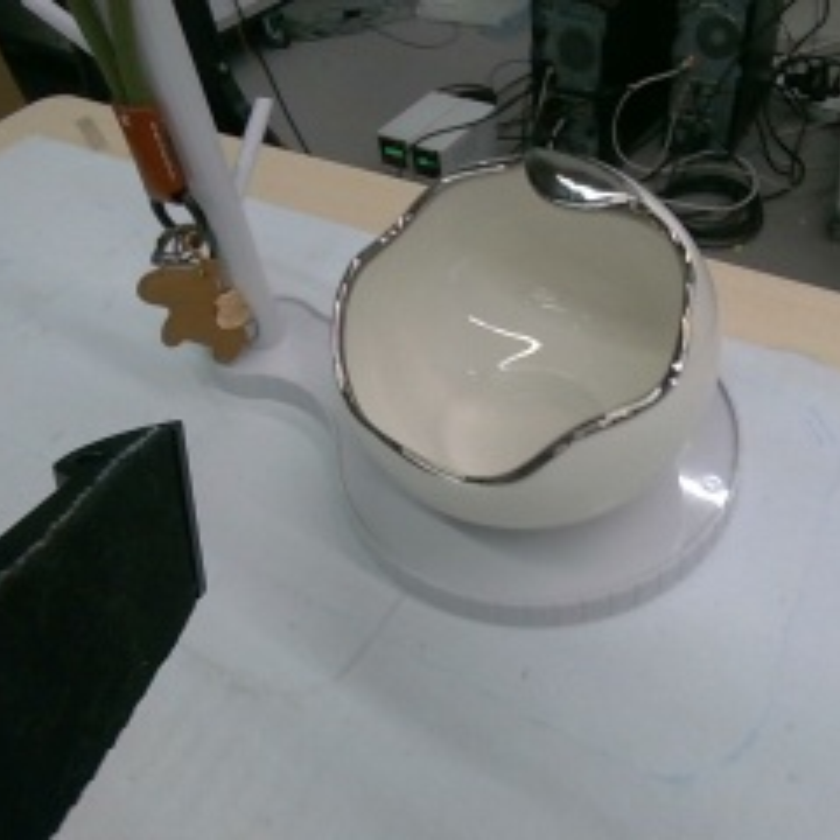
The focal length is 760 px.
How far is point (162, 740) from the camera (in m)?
0.26
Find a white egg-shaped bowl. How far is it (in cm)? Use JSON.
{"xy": [523, 313], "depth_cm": 31.2}
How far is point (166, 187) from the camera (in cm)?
28.8
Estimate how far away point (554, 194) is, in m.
0.25
